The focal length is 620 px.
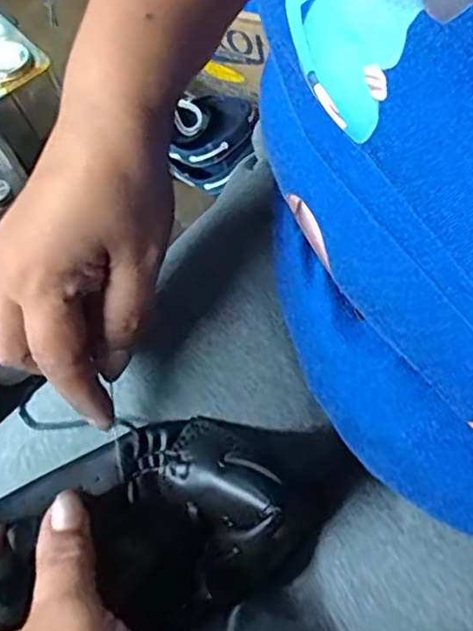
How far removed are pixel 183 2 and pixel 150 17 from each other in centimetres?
1.9

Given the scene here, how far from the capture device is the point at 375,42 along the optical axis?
5.85 inches

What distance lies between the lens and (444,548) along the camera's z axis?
28.6 cm

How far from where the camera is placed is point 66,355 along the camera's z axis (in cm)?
26.7

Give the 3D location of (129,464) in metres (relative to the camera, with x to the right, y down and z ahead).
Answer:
(-0.047, 0.062, 0.305)

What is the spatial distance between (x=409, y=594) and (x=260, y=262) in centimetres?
15.9

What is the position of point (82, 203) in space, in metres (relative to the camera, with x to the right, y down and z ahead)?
(-0.062, -0.047, 0.253)

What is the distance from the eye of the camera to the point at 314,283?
0.933 ft

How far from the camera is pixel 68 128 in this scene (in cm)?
26.2

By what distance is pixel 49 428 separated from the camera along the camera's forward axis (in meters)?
0.331

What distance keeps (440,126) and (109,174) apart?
0.152 meters

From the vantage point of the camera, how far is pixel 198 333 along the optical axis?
0.326 meters

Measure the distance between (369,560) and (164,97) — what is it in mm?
221

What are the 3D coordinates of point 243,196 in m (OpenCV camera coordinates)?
(0.004, -0.071, 0.360)

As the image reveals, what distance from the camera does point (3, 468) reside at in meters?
0.336

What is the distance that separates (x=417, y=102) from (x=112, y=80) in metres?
0.159

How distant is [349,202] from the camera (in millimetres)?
199
